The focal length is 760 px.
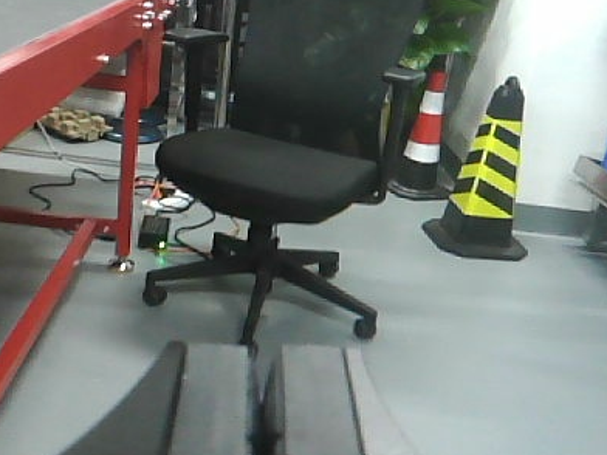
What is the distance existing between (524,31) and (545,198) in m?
0.61

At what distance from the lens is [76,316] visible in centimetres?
185.4

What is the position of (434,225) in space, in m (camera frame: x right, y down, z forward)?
(0.469, -0.008, 2.800)

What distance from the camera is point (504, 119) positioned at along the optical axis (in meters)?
2.59

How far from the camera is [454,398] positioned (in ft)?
5.93

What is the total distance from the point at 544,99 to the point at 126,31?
1.65 meters

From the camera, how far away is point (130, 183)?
6.829 feet

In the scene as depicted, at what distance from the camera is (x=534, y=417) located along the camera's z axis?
1.80 m

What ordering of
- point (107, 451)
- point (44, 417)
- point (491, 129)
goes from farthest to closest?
point (491, 129), point (44, 417), point (107, 451)

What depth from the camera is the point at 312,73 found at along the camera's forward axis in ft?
6.74

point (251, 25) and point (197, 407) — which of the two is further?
point (251, 25)

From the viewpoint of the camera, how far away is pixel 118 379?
5.382ft

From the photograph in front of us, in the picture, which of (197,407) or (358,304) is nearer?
(197,407)

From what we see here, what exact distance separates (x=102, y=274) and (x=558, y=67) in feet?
5.65

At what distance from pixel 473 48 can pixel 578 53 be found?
546mm

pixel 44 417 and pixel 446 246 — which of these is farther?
pixel 446 246

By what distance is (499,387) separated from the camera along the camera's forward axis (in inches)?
74.54

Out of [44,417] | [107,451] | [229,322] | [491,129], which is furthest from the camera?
[491,129]

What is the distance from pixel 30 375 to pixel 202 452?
1.64 metres

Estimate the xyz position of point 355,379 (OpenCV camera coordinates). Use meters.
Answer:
(0.007, 0.022, 0.111)

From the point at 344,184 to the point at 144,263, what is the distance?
0.74 m

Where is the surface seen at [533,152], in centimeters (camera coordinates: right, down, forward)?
(82.7, -27.2, 284.6)

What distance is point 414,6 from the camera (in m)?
2.02
